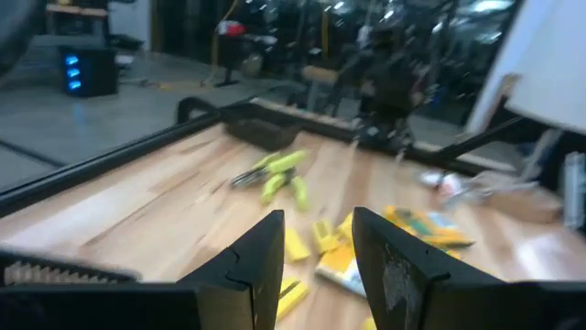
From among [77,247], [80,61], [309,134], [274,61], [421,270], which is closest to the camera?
[421,270]

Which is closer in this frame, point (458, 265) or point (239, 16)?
point (458, 265)

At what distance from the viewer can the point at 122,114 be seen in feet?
9.625

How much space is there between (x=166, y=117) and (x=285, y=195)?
299.8cm

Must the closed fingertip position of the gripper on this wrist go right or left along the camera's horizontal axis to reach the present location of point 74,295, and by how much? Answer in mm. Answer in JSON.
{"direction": "left", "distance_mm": 36}

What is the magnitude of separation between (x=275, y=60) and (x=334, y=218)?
4.547 metres

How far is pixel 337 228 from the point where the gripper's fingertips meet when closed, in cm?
26.1

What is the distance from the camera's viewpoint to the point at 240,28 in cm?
463.6

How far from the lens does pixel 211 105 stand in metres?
0.674

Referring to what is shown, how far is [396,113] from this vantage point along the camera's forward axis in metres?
0.672

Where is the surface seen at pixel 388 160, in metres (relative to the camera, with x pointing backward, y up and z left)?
(-0.667, 0.016, -0.211)

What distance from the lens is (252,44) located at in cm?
467.6

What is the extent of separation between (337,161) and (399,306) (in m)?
0.541

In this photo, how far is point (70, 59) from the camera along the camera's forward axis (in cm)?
304.7

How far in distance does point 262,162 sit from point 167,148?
17.5 centimetres

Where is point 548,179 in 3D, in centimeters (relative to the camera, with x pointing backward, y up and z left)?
(-59.8, -2.3, -51.8)

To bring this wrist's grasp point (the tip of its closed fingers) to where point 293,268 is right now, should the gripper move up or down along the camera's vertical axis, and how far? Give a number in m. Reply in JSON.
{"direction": "down", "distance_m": 0.088}

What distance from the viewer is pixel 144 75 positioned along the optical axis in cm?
418.3

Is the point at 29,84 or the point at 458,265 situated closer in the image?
the point at 458,265

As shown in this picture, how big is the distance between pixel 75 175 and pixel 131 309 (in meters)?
0.429

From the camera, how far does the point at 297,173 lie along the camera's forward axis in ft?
1.720

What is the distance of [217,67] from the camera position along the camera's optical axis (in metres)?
5.076

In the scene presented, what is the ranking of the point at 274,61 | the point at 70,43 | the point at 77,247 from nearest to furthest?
the point at 77,247, the point at 70,43, the point at 274,61

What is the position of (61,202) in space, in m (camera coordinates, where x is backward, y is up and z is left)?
(-0.342, -0.040, 0.272)

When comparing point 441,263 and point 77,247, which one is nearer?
point 441,263

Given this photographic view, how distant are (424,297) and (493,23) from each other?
152.82 inches

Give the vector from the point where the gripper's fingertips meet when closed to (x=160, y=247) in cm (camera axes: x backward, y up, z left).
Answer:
(-20.0, -6.4, 15.1)
